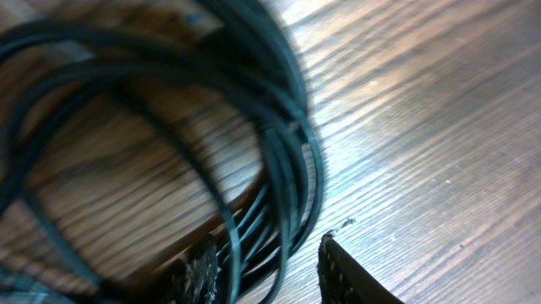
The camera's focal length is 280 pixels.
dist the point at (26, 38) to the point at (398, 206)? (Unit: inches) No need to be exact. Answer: about 7 in
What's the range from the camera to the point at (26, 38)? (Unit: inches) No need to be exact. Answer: about 3 in
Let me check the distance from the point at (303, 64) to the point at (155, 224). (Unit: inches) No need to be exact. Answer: about 4 in
